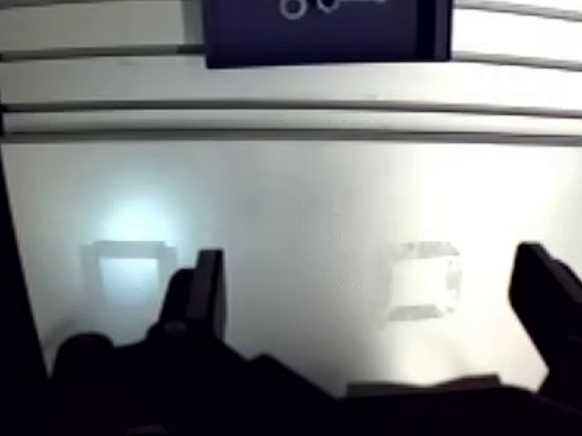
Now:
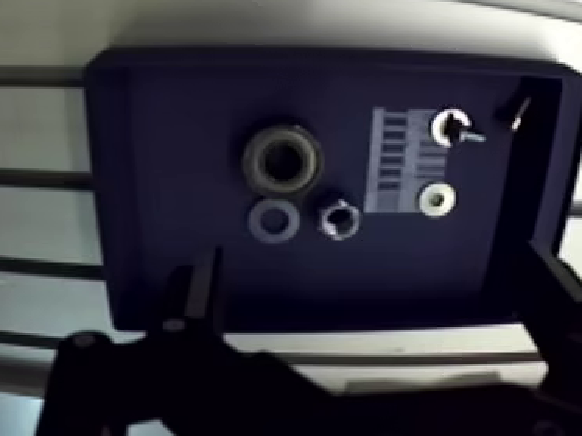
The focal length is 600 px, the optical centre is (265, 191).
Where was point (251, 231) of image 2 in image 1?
[281, 12]
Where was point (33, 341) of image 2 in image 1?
[151, 104]
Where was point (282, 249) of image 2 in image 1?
[298, 21]
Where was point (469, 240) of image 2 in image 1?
[402, 18]
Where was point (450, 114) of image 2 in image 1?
out of view
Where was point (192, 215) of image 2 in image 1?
[248, 6]
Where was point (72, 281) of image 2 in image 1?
[181, 56]
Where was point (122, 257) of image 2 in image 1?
[211, 26]
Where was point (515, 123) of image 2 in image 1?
out of view
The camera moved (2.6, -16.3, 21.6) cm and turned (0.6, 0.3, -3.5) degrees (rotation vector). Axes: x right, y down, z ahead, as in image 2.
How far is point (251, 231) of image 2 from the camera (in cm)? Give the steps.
In image 1: (281, 12)
Lens distortion: too large to triangulate
Estimated depth ≈ 27.1 cm
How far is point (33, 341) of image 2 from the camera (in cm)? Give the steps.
In image 1: (151, 104)
Lens distortion: too large to triangulate
Estimated depth ≈ 31.5 cm
